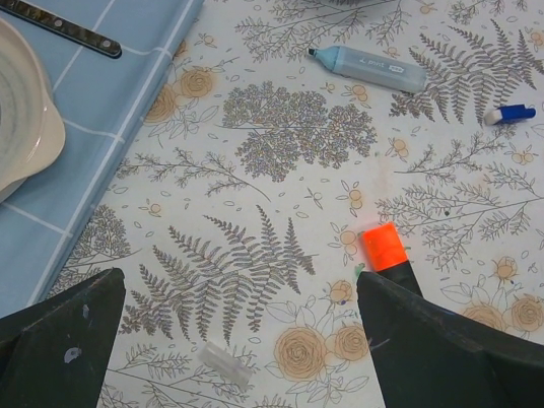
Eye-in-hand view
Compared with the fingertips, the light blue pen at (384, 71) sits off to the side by 11.9 cm to the right.
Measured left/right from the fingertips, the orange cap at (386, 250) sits 11.0 cm to the right.
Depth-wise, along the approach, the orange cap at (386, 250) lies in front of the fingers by 10.4 cm.
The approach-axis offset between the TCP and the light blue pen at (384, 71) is 24.0 cm.
